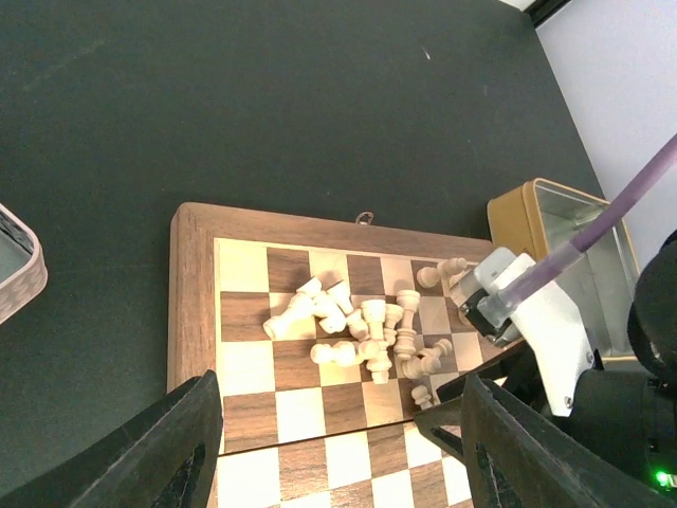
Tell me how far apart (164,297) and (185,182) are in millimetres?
80

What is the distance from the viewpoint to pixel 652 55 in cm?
60.7

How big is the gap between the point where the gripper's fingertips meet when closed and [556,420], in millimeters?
154

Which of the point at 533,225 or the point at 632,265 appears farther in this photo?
the point at 632,265

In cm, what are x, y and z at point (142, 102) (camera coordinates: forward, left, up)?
(27.8, 13.4, 10.5)

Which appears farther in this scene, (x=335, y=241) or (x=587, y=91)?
(x=587, y=91)

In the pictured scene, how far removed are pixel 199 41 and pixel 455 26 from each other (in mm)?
369

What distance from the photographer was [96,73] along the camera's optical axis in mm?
268

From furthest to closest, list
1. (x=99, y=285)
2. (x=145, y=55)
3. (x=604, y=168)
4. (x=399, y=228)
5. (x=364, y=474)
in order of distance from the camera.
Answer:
(x=604, y=168)
(x=399, y=228)
(x=145, y=55)
(x=364, y=474)
(x=99, y=285)

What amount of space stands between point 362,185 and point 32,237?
0.805 ft

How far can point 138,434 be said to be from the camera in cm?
6.5

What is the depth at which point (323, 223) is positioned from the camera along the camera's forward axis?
0.297 metres

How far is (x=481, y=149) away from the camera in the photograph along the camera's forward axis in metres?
0.482

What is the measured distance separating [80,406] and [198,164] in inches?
6.45

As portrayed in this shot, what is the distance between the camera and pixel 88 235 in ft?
0.777

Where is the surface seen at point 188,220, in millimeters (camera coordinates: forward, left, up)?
(245, 90, 21)

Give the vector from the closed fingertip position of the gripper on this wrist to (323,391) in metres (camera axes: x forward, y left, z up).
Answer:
(0.162, 0.011, -0.050)

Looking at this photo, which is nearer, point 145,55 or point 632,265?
point 145,55

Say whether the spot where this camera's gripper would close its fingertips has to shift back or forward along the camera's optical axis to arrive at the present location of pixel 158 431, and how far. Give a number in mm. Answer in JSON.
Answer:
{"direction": "back", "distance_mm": 29}

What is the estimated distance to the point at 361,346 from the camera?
26.0cm

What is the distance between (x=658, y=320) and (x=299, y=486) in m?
0.194

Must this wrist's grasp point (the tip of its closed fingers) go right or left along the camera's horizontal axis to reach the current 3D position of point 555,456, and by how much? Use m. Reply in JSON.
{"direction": "right", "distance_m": 0.030}

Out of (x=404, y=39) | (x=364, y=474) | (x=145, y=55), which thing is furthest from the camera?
(x=404, y=39)

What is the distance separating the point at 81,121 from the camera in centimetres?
25.4

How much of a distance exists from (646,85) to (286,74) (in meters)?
0.577

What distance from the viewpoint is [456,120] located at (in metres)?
0.474

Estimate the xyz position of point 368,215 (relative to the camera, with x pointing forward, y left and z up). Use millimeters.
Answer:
(334, -23, 33)
